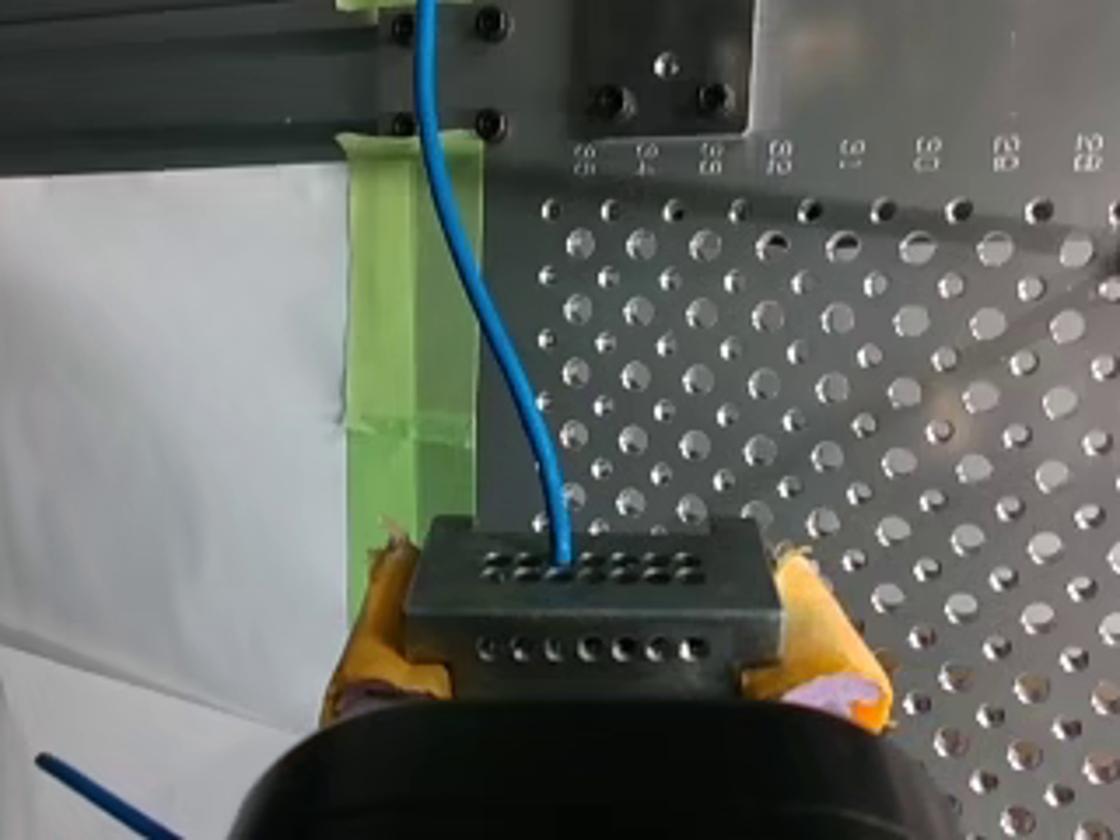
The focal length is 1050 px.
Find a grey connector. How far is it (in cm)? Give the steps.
Pixel: (593, 586)
Opposite edges: (407, 606), (778, 610)
Size in pixels = √((778 − 407)² + (610 − 606)²) = 371 px
Actual size ≈ 4.0 cm
Distance = focal length × actual size / size in pixels = 1050 × 4.0 / 371 = 11.3 cm
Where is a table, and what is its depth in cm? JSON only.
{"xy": [964, 435], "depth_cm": 29.5}
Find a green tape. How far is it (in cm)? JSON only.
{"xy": [379, 351], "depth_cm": 36.0}
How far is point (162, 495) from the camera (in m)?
0.408
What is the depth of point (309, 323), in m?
0.370
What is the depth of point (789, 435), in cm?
31.3
